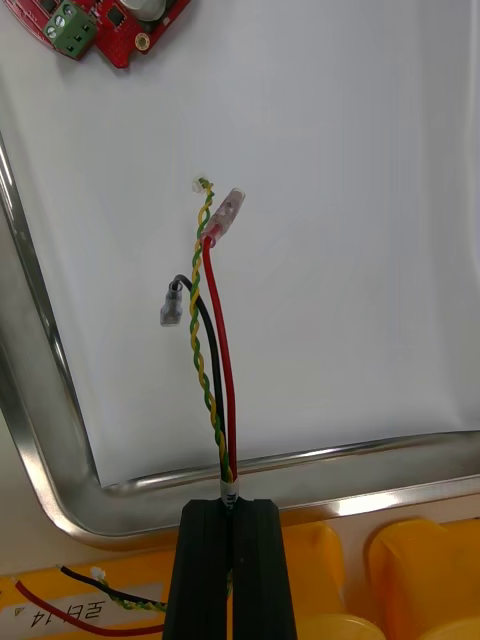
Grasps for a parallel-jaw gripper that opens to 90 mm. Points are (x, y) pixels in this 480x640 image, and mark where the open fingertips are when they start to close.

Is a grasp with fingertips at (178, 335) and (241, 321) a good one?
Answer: Yes

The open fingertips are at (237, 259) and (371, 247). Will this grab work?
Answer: No

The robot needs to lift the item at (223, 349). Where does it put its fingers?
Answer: [[148, 328], [278, 329]]

